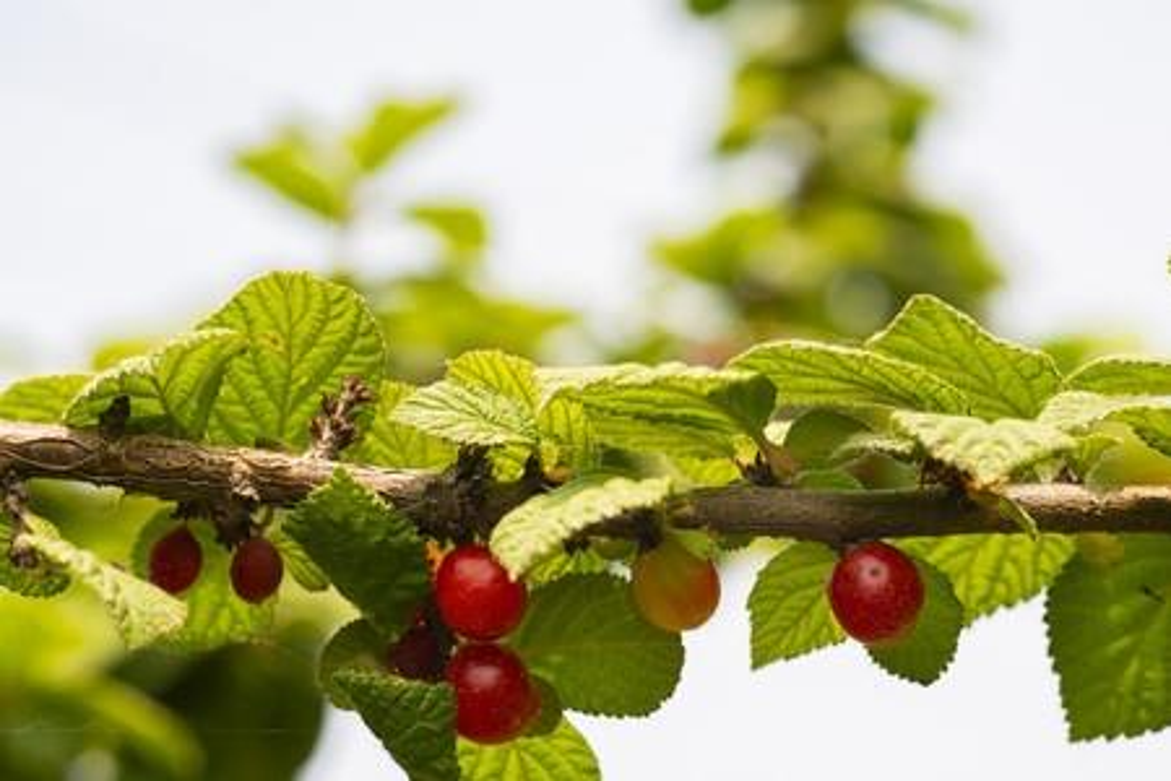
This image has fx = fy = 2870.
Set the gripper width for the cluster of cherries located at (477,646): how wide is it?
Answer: 0.7 inches
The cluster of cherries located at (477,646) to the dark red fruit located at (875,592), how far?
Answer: 2.1 inches
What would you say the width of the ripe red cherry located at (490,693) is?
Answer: 0.5 inches
